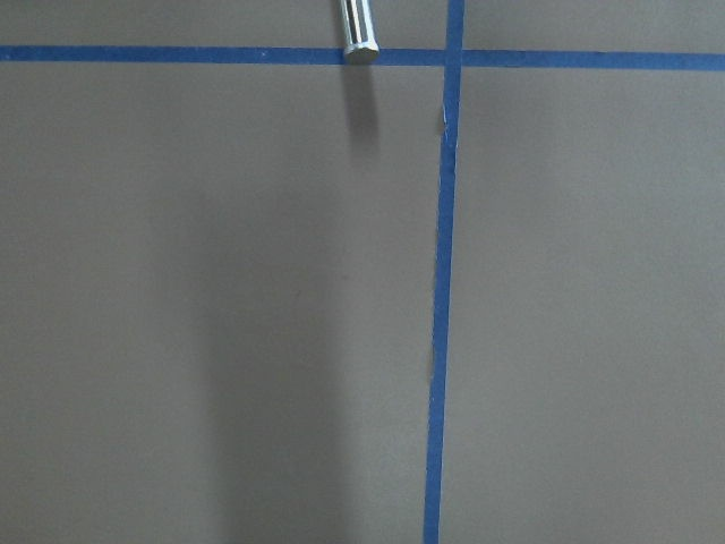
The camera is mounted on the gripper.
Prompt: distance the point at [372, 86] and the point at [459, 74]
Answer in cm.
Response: They're about 5.5 cm apart.

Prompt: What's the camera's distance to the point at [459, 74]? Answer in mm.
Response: The point at [459, 74] sits about 325 mm away.

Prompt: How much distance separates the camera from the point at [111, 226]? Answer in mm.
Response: It's roughly 344 mm from the lens.

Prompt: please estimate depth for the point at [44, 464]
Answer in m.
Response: Close to 0.359 m.

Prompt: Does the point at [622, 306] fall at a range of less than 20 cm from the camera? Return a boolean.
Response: false

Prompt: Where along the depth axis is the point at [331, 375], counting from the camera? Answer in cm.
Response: It's about 34.3 cm away.

